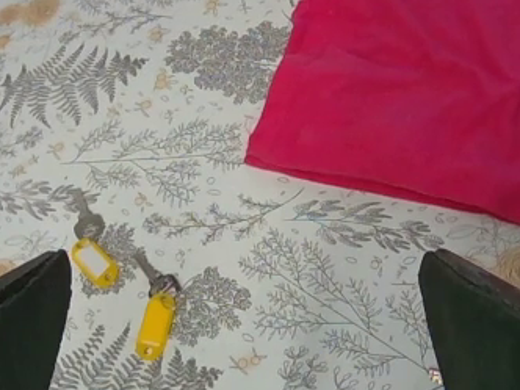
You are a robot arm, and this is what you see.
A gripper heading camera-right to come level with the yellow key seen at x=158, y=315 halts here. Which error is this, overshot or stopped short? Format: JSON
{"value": "overshot"}
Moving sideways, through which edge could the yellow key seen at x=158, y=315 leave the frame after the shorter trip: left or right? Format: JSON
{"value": "left"}
